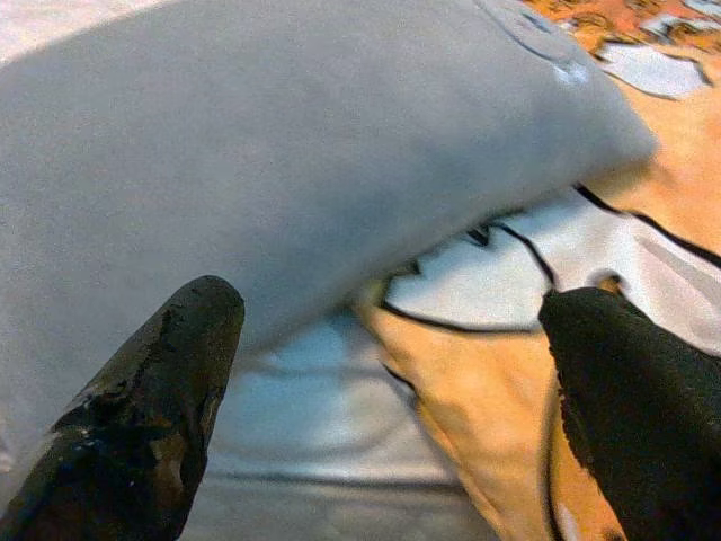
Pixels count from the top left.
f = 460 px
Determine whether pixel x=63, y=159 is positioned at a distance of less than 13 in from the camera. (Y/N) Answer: Y
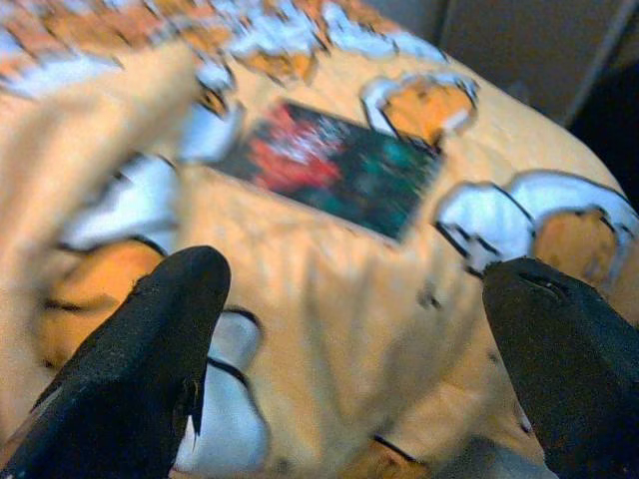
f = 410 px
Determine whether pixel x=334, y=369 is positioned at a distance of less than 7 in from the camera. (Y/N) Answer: N
